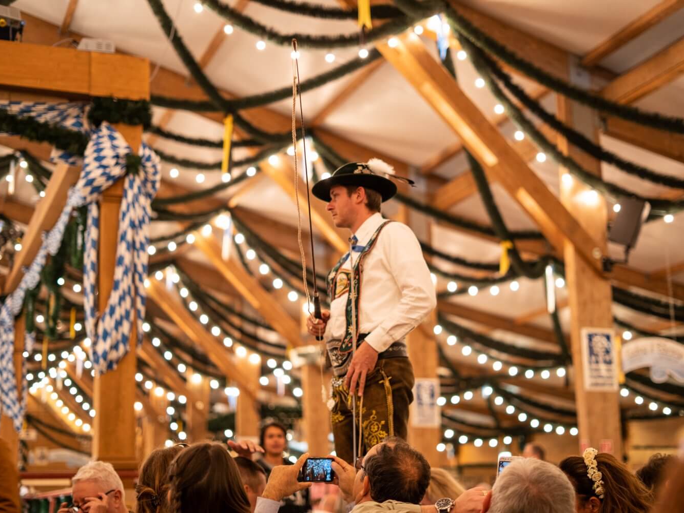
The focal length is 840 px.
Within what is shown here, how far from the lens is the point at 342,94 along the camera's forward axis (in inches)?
339

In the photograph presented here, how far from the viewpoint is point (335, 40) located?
6.12m

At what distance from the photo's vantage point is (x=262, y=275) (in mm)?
14142

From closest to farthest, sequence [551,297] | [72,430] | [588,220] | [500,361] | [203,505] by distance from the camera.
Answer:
[203,505] < [588,220] < [551,297] < [500,361] < [72,430]

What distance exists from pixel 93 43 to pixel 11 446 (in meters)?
6.23

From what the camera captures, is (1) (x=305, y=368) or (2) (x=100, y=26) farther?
(1) (x=305, y=368)

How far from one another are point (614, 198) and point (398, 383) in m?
4.66

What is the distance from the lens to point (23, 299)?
926 centimetres

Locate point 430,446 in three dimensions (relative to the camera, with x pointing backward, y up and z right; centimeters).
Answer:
(-896, -203, 94)

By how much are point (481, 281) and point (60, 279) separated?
4817mm

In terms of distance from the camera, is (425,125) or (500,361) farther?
(500,361)

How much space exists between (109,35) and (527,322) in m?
7.27

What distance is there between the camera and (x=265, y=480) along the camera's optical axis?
3055 millimetres

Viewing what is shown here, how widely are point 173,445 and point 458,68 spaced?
5.60 m

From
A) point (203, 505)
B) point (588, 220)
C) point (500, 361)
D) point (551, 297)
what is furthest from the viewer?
point (500, 361)

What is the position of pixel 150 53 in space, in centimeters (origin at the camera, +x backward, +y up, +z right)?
(-885, 215, -202)

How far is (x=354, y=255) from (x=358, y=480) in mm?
953

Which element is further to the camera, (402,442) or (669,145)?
(669,145)

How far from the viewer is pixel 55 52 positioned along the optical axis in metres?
4.48

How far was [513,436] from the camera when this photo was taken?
1587 centimetres

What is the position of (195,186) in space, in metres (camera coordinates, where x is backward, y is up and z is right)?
(-11.90, 0.99, -2.08)

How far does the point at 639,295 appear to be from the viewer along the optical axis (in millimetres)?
8629

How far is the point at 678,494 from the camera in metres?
0.71
